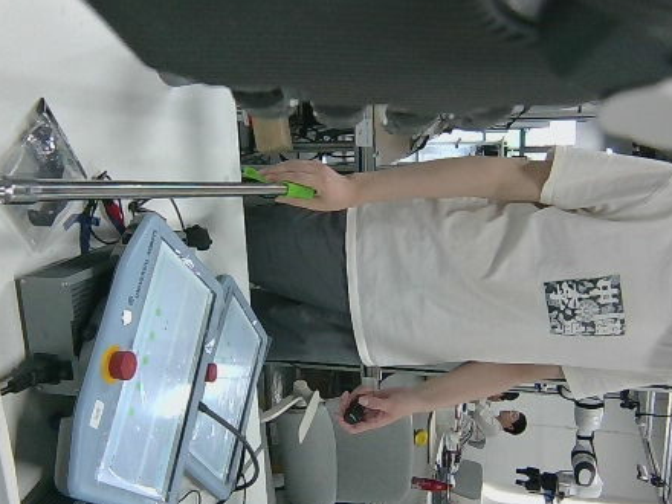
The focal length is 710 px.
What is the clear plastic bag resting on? The clear plastic bag is resting on the white table.
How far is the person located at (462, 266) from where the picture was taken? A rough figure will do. 113 cm
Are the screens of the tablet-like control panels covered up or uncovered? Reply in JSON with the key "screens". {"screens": "uncovered"}
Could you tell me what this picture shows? A sideways view of a lab or workshop where someone in a pale printed T-shirt stands at a white table holding a metal rod with a green part, near two control panels with red buttons, with robot arms in the background.
